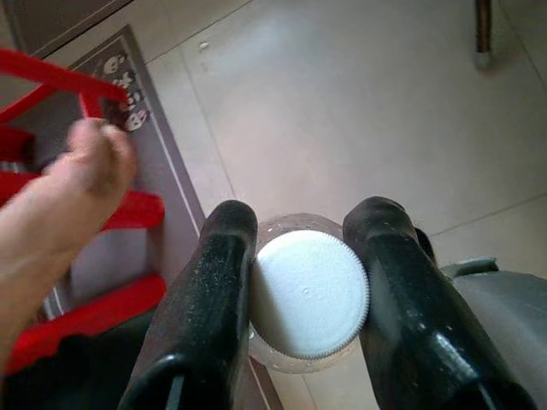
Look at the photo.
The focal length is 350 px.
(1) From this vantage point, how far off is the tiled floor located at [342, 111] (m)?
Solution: It's roughly 0.650 metres from the lens.
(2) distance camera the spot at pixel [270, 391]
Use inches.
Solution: It's about 27.5 inches away.
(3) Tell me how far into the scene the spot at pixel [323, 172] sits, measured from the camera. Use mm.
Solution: It's about 659 millimetres away.
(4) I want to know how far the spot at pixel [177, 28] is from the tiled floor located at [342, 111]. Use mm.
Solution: Best guess: 428 millimetres.
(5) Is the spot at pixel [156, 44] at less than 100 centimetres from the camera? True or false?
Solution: true
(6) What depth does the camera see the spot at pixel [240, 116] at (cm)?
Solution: Roughly 72.2 centimetres from the viewpoint.
